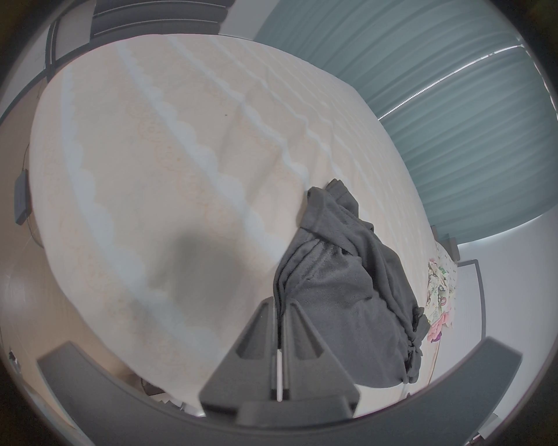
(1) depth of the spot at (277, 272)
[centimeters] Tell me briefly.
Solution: The estimated depth of the spot at (277, 272) from the camera is 10.4 centimeters.
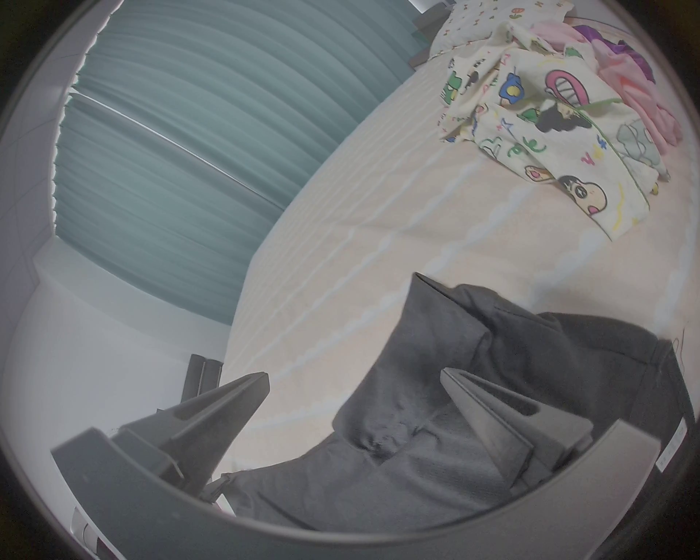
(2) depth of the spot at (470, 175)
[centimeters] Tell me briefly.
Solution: The estimated depth of the spot at (470, 175) from the camera is 17.8 centimeters.
